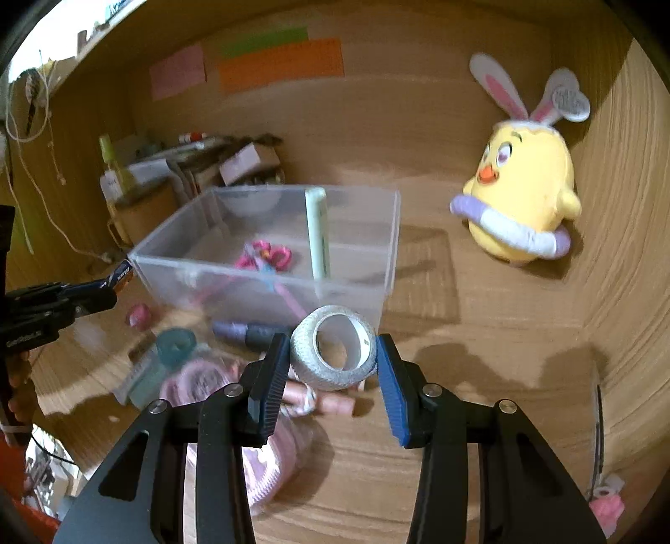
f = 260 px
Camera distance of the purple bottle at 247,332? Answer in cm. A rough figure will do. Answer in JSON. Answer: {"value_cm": 20}
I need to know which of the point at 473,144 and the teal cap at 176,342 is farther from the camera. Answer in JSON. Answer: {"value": "point at 473,144"}
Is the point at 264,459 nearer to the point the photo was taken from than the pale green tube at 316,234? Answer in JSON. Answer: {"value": true}
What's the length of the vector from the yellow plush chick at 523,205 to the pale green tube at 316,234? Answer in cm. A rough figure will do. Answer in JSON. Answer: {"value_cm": 21}
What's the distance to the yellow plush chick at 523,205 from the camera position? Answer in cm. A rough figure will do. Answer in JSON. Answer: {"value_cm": 20}
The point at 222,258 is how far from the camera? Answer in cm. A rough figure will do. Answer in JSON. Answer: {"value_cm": 32}
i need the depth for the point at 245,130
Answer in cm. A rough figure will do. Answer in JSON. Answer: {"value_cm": 37}
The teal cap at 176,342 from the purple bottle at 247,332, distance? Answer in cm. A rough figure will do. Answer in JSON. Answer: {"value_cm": 7}
